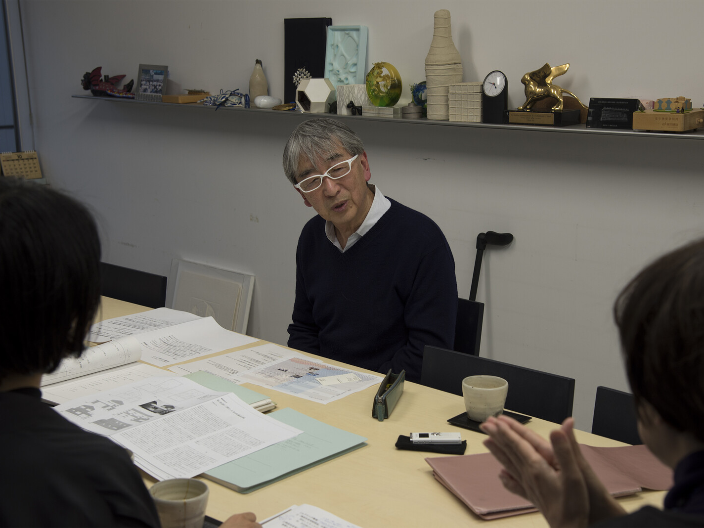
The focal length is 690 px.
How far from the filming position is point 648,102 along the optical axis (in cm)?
253

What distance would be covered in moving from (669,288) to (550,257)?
2.25 meters

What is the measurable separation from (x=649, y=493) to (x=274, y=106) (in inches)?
108

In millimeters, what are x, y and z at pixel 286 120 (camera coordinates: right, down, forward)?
(-348, -757, 3659)

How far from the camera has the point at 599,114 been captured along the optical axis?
2549 millimetres

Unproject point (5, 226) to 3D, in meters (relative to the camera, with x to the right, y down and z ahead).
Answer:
(-0.41, -0.04, 0.82)

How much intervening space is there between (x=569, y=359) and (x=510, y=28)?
1.39 meters

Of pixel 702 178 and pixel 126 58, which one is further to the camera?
pixel 126 58

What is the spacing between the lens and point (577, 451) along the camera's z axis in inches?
36.6

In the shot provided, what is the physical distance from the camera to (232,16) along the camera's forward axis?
3.83 m

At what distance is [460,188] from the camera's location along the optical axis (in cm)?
312

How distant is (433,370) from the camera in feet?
6.28

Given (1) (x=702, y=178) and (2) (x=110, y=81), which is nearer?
(1) (x=702, y=178)

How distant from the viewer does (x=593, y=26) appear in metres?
2.62

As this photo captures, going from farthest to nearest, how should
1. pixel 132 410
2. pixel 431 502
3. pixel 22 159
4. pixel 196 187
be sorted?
1. pixel 22 159
2. pixel 196 187
3. pixel 132 410
4. pixel 431 502

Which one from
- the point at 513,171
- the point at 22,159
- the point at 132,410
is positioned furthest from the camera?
the point at 22,159

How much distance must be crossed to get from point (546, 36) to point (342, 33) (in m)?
1.02

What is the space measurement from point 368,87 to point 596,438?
6.69 ft

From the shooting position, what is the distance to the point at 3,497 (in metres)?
0.84

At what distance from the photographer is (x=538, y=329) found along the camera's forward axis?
298cm

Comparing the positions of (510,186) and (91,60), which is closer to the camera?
(510,186)

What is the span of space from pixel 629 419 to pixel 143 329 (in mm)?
1511

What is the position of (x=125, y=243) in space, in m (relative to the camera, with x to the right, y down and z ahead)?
(-1.56, -0.14, 4.77)
